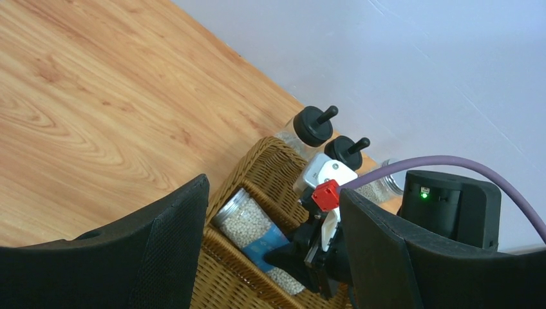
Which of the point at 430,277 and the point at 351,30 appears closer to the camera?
the point at 430,277

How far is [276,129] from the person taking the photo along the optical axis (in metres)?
0.53

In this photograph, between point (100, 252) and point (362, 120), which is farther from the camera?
point (362, 120)

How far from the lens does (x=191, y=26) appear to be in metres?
0.53

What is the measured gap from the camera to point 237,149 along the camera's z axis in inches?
18.22

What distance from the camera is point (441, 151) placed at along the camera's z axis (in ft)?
1.95

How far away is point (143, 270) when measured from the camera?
0.07m

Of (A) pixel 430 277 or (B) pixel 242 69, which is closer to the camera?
(A) pixel 430 277

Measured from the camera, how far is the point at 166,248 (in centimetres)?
8.4

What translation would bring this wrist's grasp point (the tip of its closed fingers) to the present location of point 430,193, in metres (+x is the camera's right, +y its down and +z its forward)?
(0.126, 0.011, 0.077)

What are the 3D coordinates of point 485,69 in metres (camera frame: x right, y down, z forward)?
(0.341, -0.145, 0.452)

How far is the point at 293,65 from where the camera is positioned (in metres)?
0.55

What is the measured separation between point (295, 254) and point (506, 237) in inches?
28.81

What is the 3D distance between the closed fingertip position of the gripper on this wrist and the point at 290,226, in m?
0.24

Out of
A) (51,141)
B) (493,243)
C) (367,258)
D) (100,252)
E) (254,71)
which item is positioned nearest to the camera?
(100,252)

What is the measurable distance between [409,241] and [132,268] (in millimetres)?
73

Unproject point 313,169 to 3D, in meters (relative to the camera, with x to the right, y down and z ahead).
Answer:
(0.031, 0.011, 0.245)

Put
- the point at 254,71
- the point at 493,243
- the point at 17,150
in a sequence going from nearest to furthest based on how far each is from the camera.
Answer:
the point at 493,243
the point at 17,150
the point at 254,71

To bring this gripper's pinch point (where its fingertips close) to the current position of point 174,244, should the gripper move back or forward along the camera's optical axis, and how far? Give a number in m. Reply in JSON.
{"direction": "back", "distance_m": 0.059}

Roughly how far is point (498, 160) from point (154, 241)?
2.279ft

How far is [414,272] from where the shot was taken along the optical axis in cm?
7.1

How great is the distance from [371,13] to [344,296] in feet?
1.48

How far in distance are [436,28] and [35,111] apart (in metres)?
0.57

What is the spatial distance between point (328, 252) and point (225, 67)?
1.314ft

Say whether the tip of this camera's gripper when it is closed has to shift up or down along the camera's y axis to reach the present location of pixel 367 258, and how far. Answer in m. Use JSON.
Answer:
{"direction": "down", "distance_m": 0.019}

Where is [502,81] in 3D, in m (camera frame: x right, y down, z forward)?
(0.375, -0.127, 0.459)

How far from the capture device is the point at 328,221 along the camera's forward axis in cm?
25.8
